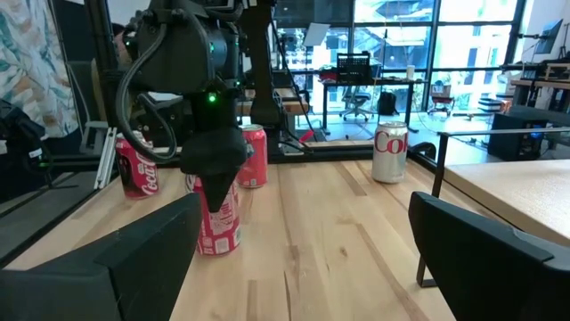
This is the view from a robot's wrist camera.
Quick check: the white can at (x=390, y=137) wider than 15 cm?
No.
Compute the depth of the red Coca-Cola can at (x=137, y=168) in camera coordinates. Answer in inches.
23.1 in.
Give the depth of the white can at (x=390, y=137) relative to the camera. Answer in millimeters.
593 mm.
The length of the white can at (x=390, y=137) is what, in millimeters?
131 mm.
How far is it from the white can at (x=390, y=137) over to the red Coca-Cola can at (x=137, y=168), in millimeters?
524 mm.
